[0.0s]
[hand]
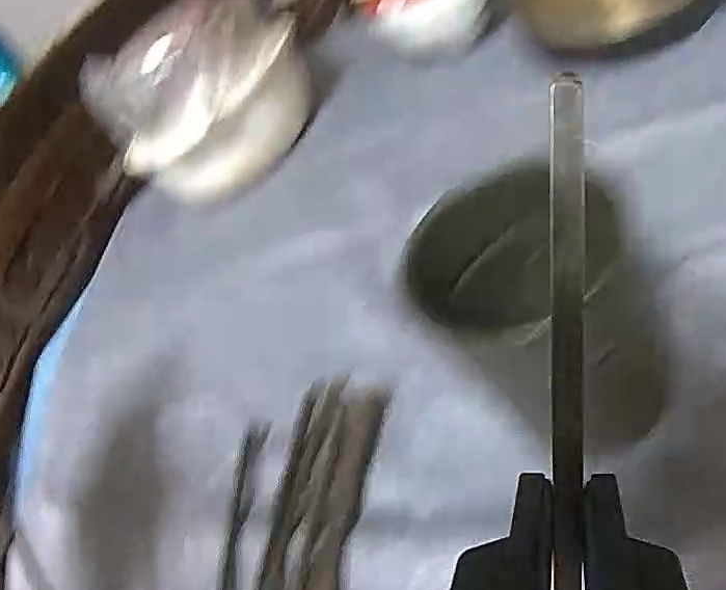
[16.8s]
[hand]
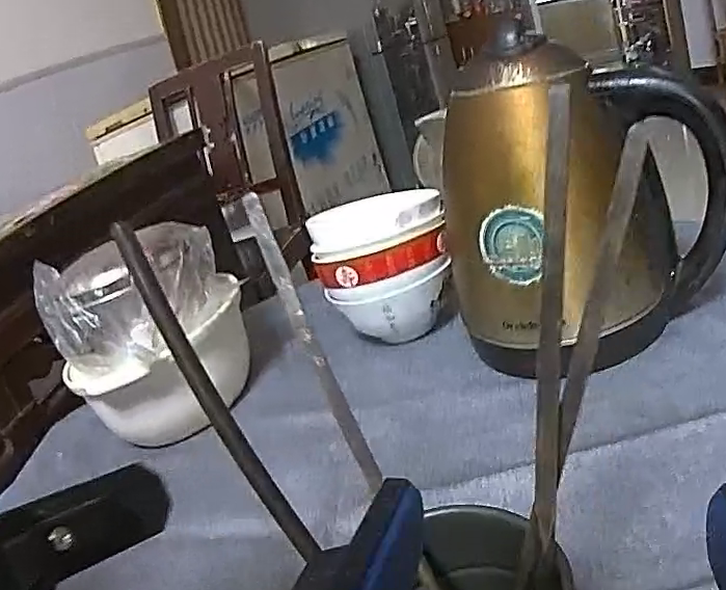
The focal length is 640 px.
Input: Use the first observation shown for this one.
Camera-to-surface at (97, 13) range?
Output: 65.7 cm
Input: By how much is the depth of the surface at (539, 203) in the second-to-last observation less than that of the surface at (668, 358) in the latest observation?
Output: 16.2 cm
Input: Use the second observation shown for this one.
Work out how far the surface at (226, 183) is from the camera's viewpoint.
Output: 162.5 cm
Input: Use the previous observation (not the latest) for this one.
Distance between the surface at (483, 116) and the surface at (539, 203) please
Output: 22.7 cm
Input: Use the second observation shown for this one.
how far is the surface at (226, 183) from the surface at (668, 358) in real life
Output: 140.6 cm
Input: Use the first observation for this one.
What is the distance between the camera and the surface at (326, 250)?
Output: 42.2 cm
